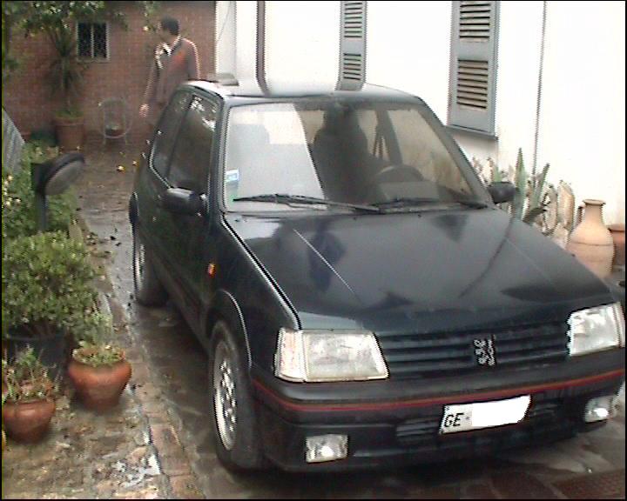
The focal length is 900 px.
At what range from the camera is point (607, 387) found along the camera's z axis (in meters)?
3.85

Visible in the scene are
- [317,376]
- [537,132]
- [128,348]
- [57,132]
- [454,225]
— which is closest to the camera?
[317,376]

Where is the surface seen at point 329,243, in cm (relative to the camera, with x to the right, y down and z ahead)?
(7, -3, 420)

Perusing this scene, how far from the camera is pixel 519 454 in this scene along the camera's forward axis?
4.12 meters

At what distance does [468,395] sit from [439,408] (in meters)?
0.13

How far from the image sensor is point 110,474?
4.11 meters

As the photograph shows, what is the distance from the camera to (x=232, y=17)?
16562 millimetres

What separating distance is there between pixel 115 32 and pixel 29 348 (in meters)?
11.8

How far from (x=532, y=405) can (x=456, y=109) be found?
5.89 metres

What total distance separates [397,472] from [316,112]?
212 centimetres

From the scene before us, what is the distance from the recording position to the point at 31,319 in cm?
493

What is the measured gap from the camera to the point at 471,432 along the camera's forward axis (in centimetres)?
360

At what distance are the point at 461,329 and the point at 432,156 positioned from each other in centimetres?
176

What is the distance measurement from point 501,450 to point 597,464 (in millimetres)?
643

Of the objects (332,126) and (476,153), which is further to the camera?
(476,153)

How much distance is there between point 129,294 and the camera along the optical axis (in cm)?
700

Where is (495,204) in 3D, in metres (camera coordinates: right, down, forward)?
(1.02, -0.26, 5.07)

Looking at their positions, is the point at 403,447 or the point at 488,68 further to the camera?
the point at 488,68

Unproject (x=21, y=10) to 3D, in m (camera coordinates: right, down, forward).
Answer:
(-1.34, -1.10, 4.13)

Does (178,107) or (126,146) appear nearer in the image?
(178,107)

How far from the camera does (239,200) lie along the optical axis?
4695mm

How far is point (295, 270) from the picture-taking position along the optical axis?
3.94m

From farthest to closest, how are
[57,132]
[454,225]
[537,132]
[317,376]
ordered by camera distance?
[57,132] > [537,132] > [454,225] > [317,376]
